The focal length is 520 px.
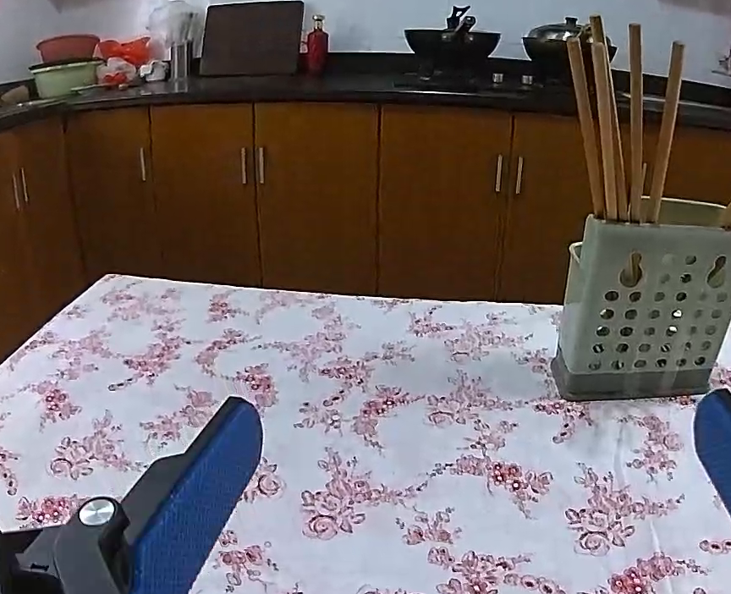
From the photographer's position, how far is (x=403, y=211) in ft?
5.024

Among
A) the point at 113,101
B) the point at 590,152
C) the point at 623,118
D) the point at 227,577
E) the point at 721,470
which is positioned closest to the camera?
the point at 721,470

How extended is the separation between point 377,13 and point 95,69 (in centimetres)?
121.8

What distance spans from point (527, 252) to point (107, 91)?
1.629 meters

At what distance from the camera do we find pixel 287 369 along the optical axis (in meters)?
0.413

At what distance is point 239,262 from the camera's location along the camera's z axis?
1.688 meters

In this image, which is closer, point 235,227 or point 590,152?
point 590,152

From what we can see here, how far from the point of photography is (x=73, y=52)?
175.2 centimetres

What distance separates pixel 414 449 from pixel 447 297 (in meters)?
1.333

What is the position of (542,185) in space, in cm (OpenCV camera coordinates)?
(51.3, -32.5, 143.6)

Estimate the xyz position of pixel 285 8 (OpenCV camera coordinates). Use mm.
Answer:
(-360, -1098, 1801)

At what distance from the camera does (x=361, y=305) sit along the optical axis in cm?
50.1

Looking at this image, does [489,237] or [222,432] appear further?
[489,237]

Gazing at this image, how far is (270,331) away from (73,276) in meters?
1.651

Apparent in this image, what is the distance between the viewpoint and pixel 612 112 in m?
0.247

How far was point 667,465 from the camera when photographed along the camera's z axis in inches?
11.33

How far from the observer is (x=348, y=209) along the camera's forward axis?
155.3cm

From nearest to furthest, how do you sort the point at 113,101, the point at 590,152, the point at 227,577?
1. the point at 227,577
2. the point at 590,152
3. the point at 113,101

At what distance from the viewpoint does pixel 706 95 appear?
1.684 meters

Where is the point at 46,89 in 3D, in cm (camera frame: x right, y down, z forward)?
(-140.0, -80.1, 178.2)

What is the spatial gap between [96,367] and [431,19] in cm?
182.2

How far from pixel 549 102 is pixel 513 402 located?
3.988 feet
